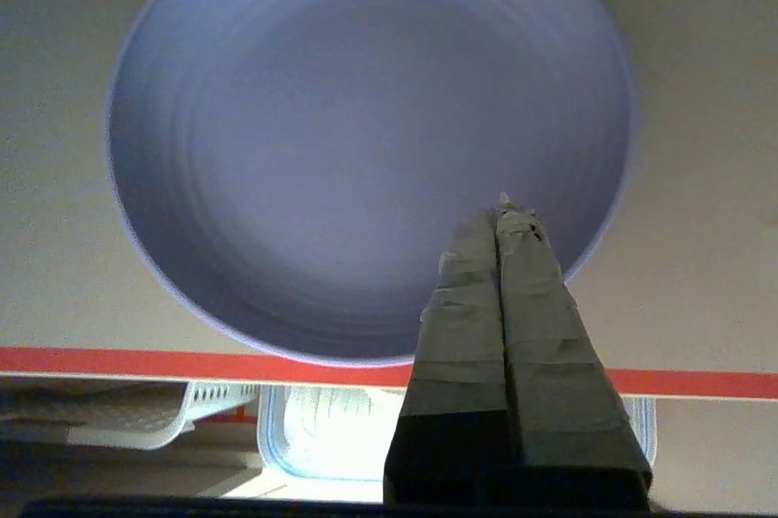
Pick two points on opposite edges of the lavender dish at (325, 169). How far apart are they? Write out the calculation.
Actual size ≈ 19.0 cm
Endpoints: (109, 169), (626, 169)
Size in pixels = 626 - 109 = 517 px
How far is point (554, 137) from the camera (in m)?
0.21
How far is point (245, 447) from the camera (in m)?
0.55
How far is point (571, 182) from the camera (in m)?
0.20
